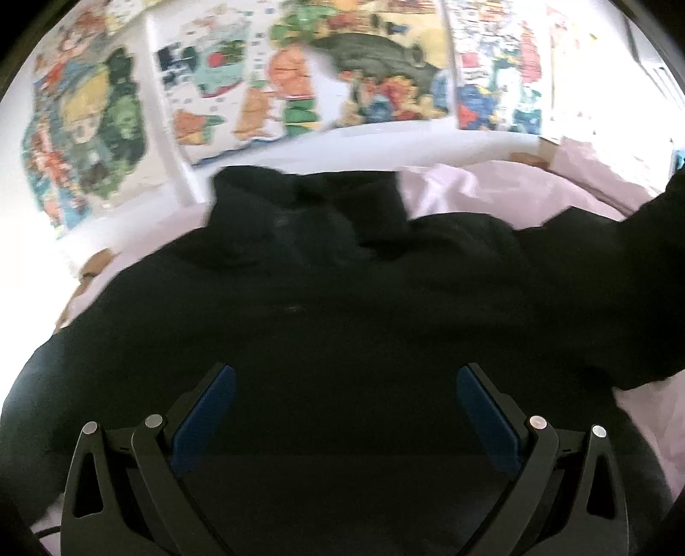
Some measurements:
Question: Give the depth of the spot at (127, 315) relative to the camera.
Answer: 192 mm

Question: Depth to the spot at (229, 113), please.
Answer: 347 mm

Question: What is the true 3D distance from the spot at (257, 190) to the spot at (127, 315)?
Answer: 186 mm

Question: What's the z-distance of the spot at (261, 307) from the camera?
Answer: 227 mm

